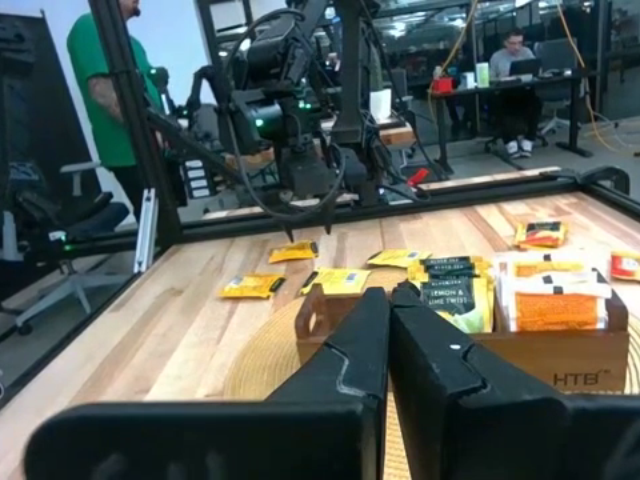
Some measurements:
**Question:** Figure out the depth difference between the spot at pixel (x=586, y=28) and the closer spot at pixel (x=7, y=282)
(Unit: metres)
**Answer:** 1.01

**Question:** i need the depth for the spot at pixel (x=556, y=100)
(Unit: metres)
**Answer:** 4.17

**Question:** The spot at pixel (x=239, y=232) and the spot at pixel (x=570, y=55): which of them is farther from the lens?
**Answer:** spot at pixel (x=570, y=55)

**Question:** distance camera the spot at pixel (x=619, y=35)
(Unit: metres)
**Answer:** 3.97

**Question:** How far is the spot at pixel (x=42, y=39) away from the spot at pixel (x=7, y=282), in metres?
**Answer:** 1.71

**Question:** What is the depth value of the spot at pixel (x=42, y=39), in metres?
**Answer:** 3.19

